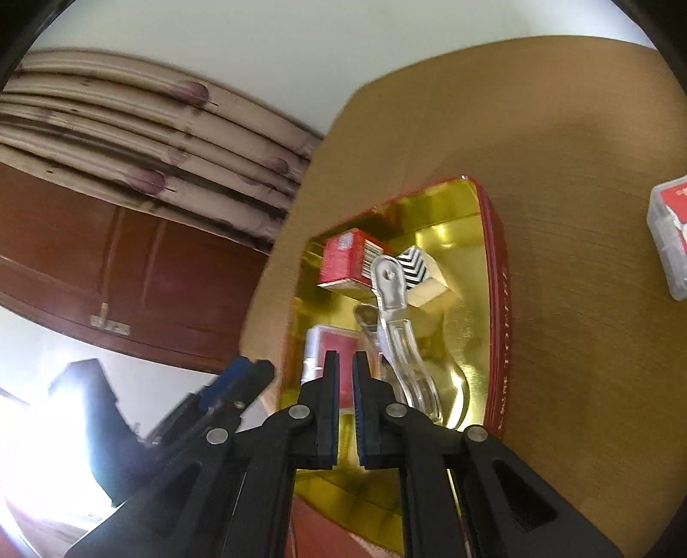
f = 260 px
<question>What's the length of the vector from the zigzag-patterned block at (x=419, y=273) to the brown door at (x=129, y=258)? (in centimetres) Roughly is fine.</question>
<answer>About 101 centimetres</answer>
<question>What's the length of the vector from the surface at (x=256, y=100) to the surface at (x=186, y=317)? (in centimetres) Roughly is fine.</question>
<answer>About 83 centimetres</answer>
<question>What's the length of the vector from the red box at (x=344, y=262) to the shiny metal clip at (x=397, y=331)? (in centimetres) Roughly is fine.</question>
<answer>About 8 centimetres</answer>
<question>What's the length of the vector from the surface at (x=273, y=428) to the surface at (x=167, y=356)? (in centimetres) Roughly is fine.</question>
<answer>About 112 centimetres</answer>
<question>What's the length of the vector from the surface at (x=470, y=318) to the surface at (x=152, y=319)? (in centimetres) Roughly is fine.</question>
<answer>About 107 centimetres</answer>
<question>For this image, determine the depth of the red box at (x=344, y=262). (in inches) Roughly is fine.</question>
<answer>About 8 inches</answer>
